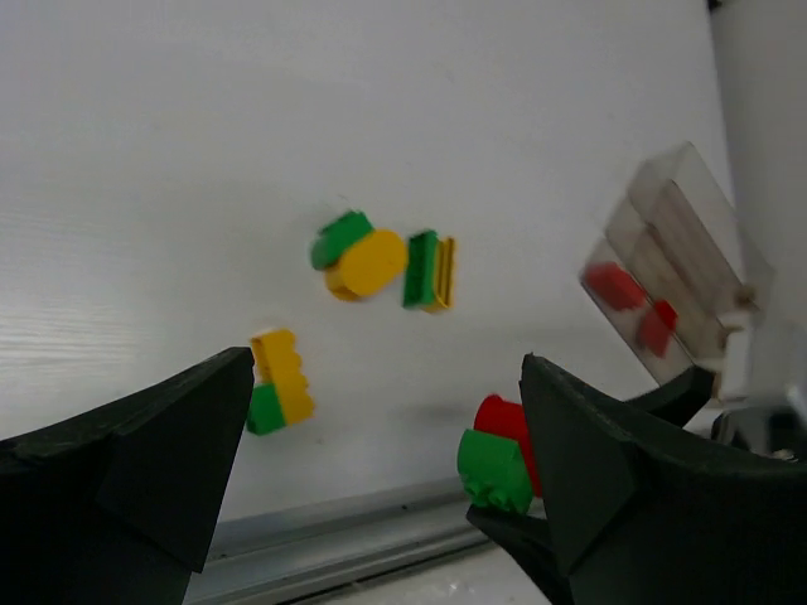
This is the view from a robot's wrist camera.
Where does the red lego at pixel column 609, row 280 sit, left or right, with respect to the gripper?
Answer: Right!
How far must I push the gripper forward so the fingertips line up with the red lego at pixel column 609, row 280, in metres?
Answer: It's 0.273m.
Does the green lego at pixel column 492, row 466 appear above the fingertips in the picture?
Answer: No.
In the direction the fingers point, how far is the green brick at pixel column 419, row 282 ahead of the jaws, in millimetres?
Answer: Roughly 197mm ahead of the tips.
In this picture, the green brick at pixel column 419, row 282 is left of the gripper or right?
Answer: Right for the green brick at pixel column 419, row 282.
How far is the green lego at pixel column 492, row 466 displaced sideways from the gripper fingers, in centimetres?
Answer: Best guess: 5.4cm right.
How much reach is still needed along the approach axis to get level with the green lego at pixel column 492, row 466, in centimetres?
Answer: I'd say 2.1cm.
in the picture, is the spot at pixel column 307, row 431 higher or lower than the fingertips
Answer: The spot at pixel column 307, row 431 is lower in the picture.
